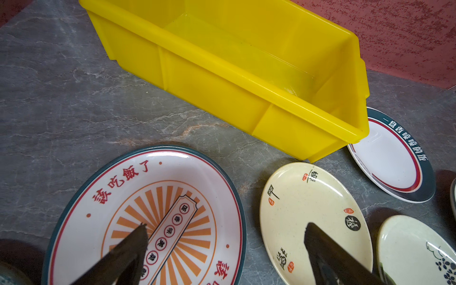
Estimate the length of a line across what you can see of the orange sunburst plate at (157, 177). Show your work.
Physical size ~ 18.0 cm
Opposite edges: (61, 215), (244, 215)
Size in pixels = 244 - 61 = 183 px
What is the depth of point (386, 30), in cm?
40.3
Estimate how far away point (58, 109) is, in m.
0.212
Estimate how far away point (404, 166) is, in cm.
30.0
